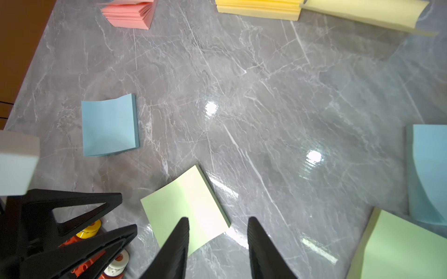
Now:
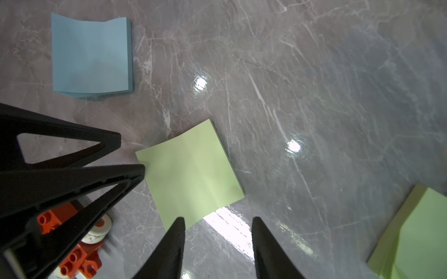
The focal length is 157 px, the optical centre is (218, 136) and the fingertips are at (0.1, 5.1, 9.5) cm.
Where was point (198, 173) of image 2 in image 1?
[190, 210]
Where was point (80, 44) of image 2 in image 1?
[100, 118]
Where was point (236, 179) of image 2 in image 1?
[221, 213]
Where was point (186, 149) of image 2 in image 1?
[180, 191]
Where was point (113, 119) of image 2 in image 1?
[126, 170]
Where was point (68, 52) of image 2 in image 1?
[92, 125]
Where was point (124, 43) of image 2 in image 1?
[131, 112]
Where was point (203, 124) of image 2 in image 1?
[192, 169]
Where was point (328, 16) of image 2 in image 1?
[279, 72]
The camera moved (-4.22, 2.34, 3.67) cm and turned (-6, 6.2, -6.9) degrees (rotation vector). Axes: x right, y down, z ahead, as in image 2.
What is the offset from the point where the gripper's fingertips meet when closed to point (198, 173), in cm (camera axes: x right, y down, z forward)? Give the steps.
In image 1: (190, 210)
Lens distortion: small
With the camera's turn undone = (190, 210) rotated by (6, -6.2, 6.9) degrees = (166, 188)
Parallax in x = 166 - 198 = -32 px
Pixels from centre = 166 - 218 = -52 px
Depth = (focal length * move right - pixels from centre * move ahead) / parallax = (157 * (-4.22) - (-52) * 3.67) / (-32) = (-662.54 - (-190.84)) / (-32) = -471.7 / (-32) = 14.7 cm
Right of the camera: about -1.9 cm
Down from the camera: about 3.3 cm
Offset = (right, down, depth) - fingertips = (-1.9, 3.3, 14.7) - (0.1, 5.1, 9.5) = (-2.0, -1.8, 5.2) cm
Would the fingertips close on that exact spot? no
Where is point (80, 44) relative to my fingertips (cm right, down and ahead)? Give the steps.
In image 1: (100, 118)
Lens distortion: small, but non-square pixels can throw off triangulation
Depth by eye: about 17.2 cm
Right of the camera: about -15.2 cm
Down from the camera: about -9.4 cm
Offset = (right, down, depth) - fingertips = (-15.2, -9.4, 17.2) - (0.1, 5.1, 9.5) = (-15.3, -14.5, 7.7) cm
Would the fingertips close on that exact spot? no
